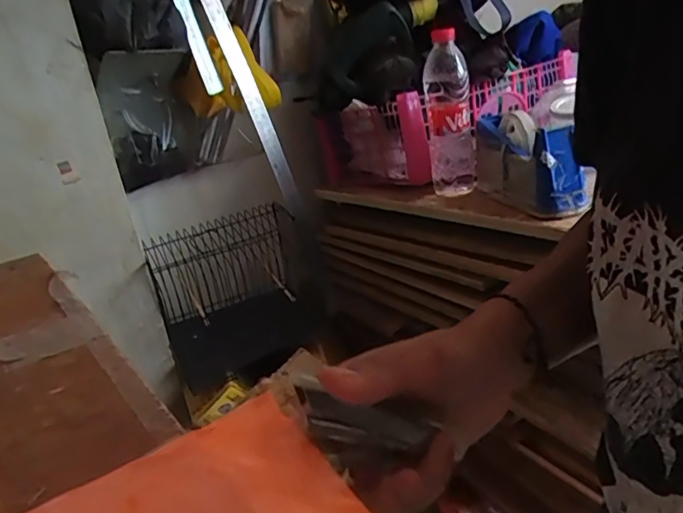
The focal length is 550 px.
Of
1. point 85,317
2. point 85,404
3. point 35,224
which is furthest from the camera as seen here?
point 35,224

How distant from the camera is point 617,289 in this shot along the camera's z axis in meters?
0.286

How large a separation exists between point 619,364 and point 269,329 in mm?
735

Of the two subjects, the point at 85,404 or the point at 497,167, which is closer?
the point at 85,404

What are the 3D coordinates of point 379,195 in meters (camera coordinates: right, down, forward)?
(0.061, -0.099, 0.897)

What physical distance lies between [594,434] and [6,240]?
2.822ft

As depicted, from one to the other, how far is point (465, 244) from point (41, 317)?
1.815 feet

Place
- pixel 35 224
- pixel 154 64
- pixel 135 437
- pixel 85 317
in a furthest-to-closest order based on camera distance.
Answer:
pixel 35 224
pixel 154 64
pixel 85 317
pixel 135 437

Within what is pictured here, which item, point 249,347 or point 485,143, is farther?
point 249,347

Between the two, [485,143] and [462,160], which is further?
[462,160]

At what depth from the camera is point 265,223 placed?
0.928 m

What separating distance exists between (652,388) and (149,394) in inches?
10.29

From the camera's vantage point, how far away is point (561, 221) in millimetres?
642

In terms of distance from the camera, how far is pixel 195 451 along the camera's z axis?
0.247 m

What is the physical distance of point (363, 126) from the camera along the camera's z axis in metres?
0.901

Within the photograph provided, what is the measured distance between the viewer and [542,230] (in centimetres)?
66.5

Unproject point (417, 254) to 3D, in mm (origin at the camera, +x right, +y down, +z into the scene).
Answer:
(119, -4, 865)

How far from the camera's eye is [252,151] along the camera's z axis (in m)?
1.036

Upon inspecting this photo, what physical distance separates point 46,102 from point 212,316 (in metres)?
0.419

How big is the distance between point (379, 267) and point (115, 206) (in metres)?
0.428

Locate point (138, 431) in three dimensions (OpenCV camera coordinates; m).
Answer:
(-0.100, 0.086, 0.273)

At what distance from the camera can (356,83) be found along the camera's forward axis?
3.124ft

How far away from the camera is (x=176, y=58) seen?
74.7cm
